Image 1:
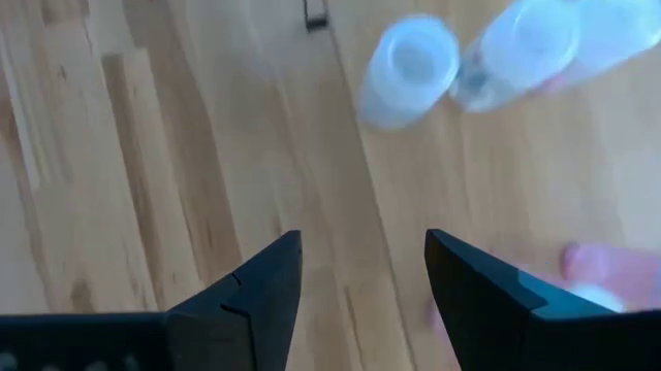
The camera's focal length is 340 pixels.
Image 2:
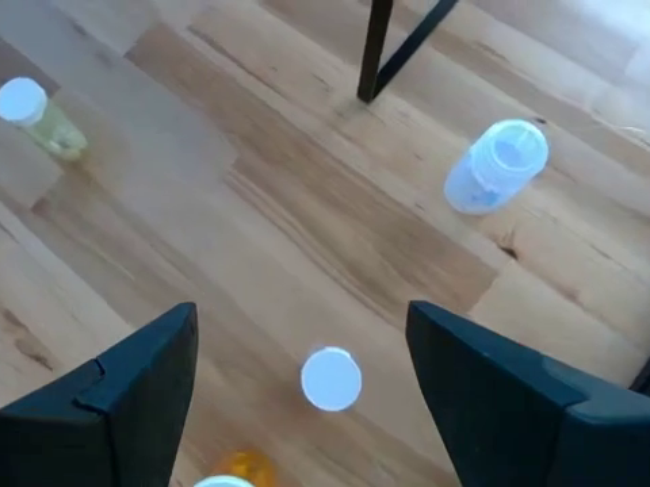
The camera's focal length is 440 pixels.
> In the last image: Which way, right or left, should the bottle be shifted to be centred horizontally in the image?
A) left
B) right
B
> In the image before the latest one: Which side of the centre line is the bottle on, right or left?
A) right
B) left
A
